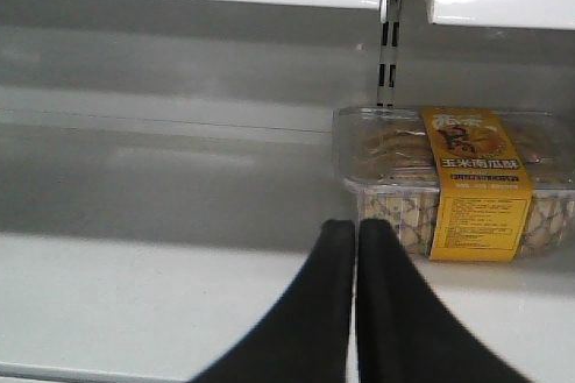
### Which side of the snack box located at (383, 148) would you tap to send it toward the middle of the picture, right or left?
Right.

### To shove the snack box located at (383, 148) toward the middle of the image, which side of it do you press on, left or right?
Right.

